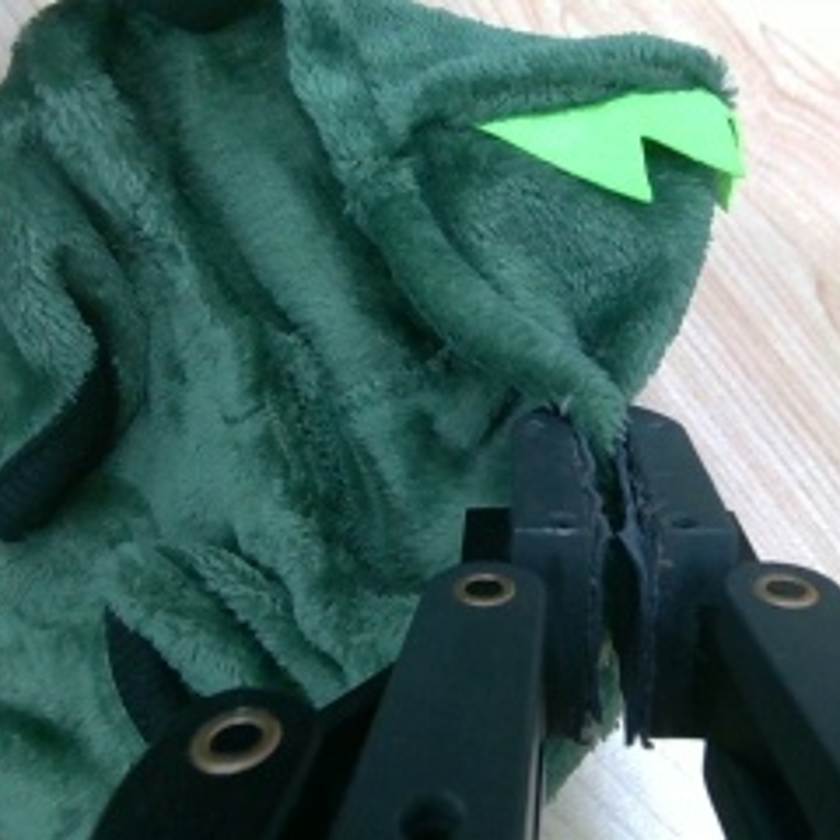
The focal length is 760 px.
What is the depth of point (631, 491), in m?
0.087
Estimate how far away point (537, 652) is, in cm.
6.1
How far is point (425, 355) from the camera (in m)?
0.127
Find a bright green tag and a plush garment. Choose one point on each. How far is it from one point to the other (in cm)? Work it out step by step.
Bright green tag: at (586, 138), depth ≈ 9.1 cm
Plush garment: at (155, 456), depth ≈ 14.4 cm
Difference in the image plane ≈ 8.8 cm
Depth difference = 14.4 - 9.1 = 5.3 cm
Distance = √(difference in the image plane² + depth difference²) = √(8.8² + 5.3²) = 10.3 cm
